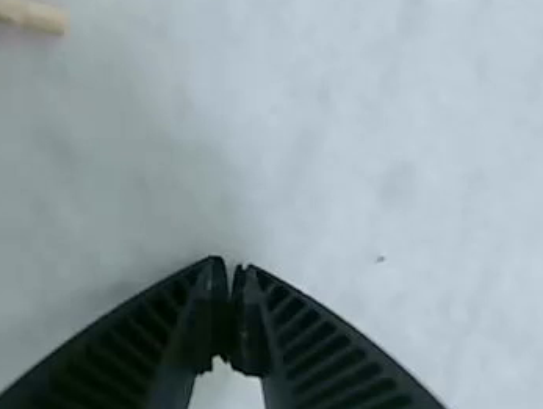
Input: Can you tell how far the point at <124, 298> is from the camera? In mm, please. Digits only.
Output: 143
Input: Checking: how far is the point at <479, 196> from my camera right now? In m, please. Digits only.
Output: 0.154
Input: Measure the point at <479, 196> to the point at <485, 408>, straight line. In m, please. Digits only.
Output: 0.051
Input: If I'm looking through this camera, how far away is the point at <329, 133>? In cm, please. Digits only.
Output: 14.4
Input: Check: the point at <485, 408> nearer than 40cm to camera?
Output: yes
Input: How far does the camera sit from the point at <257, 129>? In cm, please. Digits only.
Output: 14.1
